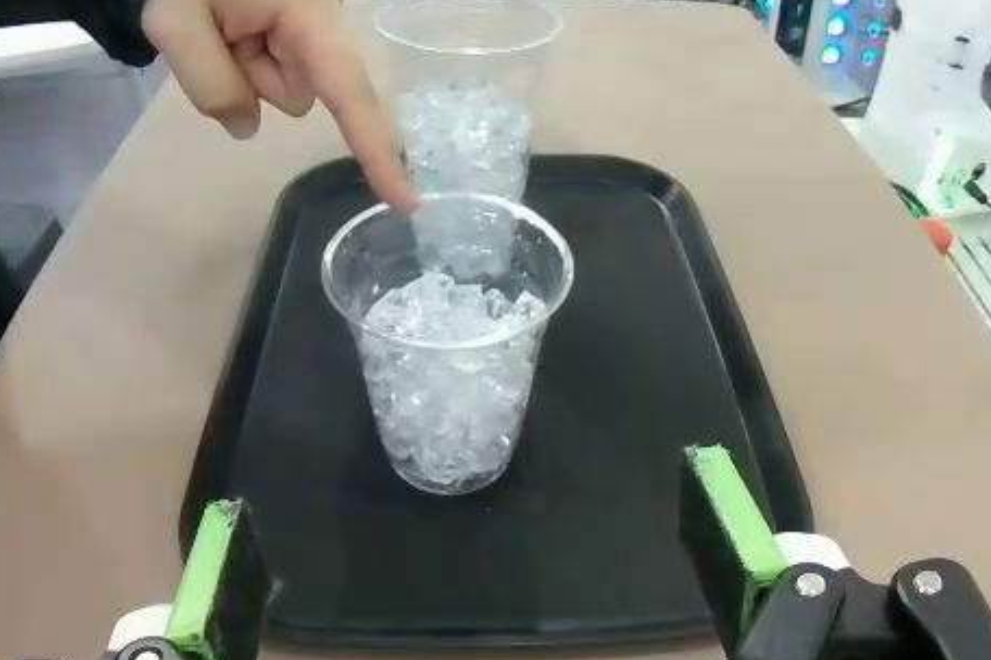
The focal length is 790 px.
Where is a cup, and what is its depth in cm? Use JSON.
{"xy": [420, 344], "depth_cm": 26.0}
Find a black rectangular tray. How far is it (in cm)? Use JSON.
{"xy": [559, 556], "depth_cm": 30.5}
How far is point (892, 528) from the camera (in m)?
0.303
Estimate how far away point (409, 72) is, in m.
0.362
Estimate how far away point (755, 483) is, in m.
0.330
